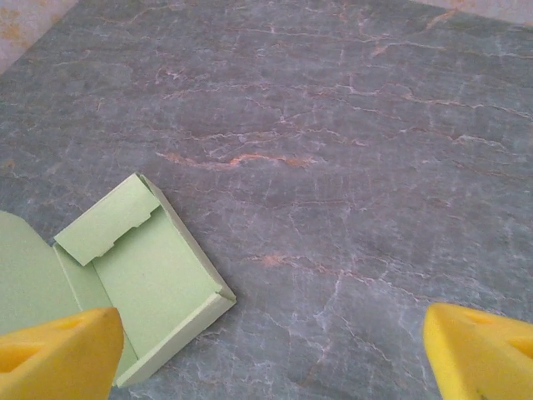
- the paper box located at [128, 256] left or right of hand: left
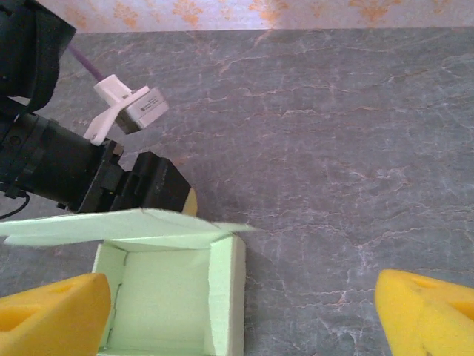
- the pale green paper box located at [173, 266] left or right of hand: left
